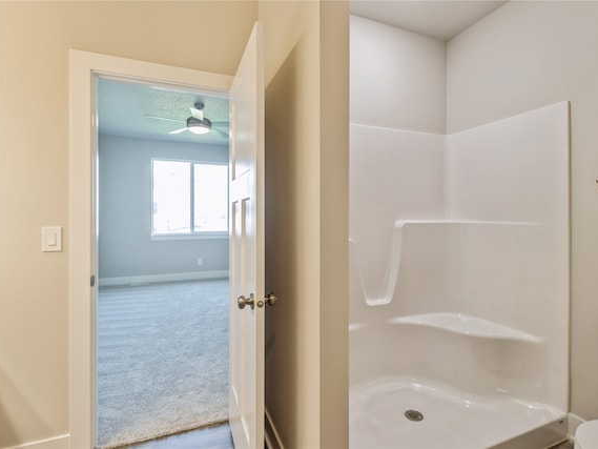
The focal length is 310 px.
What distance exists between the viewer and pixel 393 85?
2245 mm

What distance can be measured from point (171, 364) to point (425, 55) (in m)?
3.25

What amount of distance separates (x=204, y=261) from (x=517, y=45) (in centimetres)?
551

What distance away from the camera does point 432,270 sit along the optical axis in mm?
2316

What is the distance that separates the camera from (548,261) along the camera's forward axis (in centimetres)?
178

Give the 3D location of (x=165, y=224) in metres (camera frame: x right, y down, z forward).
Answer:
(-2.45, 0.00, 5.76)

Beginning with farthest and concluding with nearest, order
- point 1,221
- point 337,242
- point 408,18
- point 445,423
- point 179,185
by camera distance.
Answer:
point 179,185 → point 408,18 → point 445,423 → point 1,221 → point 337,242

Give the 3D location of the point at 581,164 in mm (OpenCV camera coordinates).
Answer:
(1557, -329, 1641)

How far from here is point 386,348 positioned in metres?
2.13

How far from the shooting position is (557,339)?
1720 mm

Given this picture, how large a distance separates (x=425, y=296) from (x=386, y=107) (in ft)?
4.68

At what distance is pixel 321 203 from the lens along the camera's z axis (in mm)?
1057

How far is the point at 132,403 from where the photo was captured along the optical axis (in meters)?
2.10

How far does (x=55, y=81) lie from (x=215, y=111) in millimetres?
2625

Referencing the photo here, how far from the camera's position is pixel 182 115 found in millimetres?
4200

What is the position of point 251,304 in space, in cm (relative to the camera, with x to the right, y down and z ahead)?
(-19, 32, 123)

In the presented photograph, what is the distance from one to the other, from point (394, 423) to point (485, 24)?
272 centimetres

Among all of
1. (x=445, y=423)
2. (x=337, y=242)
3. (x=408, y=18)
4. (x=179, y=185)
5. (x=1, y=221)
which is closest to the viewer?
(x=337, y=242)

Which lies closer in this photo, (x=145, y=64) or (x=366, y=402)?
(x=145, y=64)

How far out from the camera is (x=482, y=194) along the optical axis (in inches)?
85.1

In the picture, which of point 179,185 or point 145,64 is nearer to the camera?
point 145,64

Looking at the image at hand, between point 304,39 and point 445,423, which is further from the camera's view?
point 445,423

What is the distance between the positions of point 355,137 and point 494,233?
1168 mm
